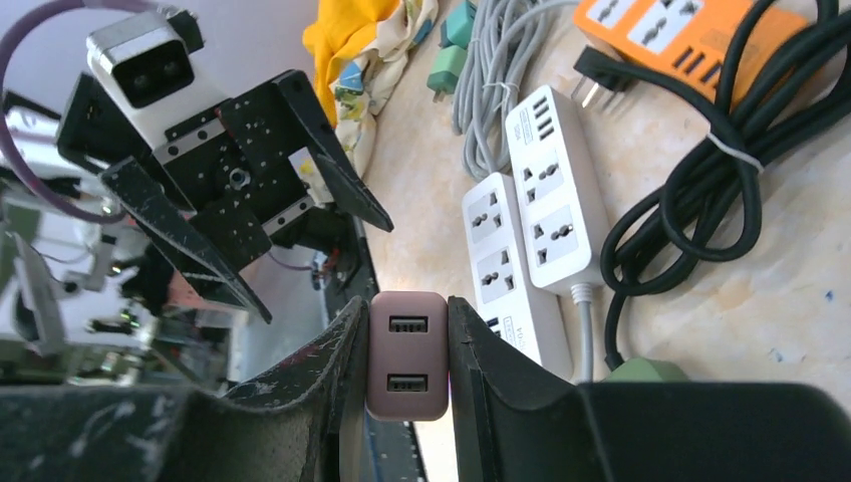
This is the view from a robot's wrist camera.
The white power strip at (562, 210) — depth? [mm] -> About 286 millimeters from the camera.
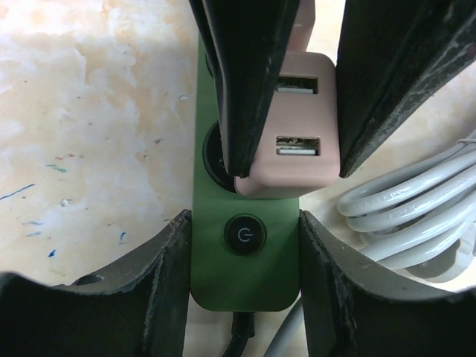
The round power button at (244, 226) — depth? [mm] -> About 130 millimeters from the camera.
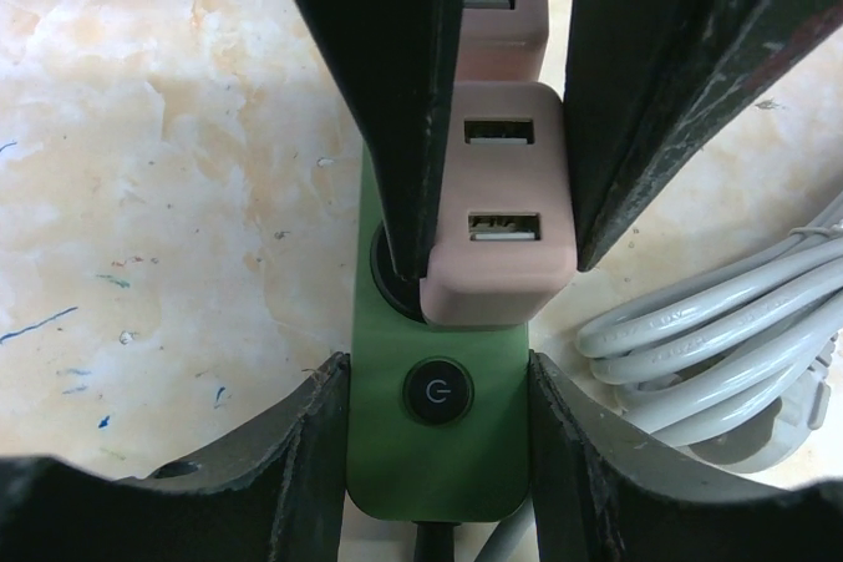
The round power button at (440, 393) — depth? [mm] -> About 130 millimeters from the camera.
